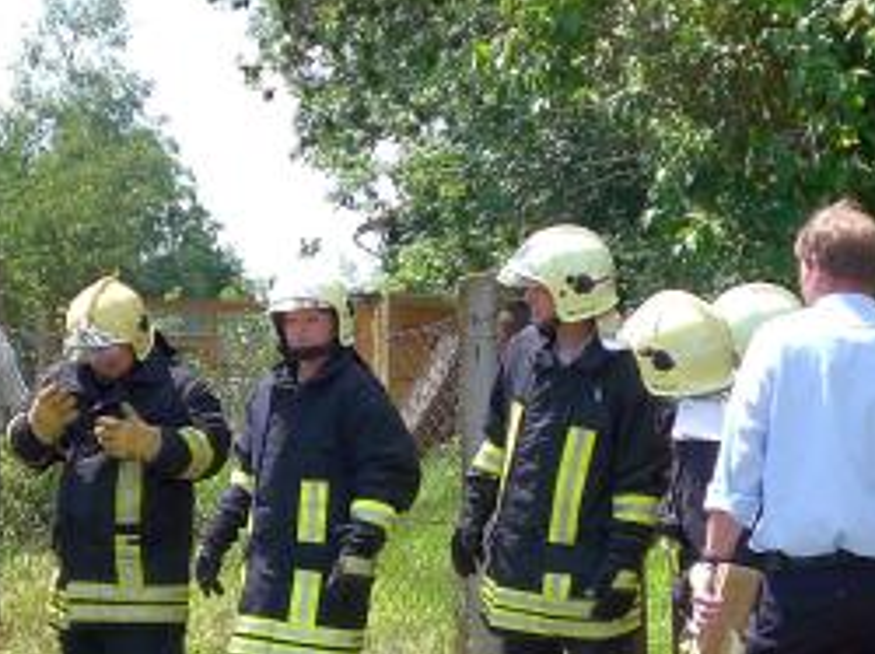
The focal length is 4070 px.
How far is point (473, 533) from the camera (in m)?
11.685
